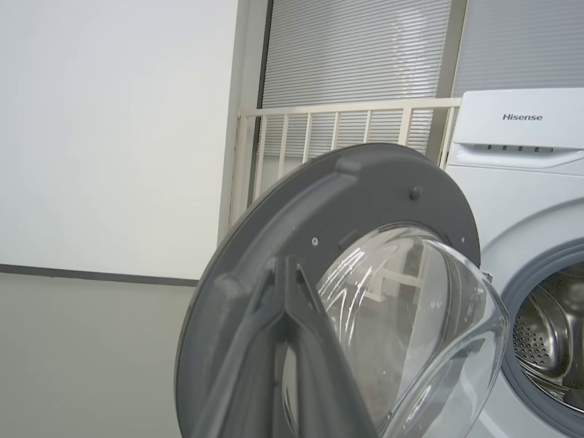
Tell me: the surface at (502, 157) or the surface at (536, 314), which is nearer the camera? The surface at (502, 157)
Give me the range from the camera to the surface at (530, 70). 0.832 metres
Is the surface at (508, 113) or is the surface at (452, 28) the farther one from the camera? The surface at (452, 28)
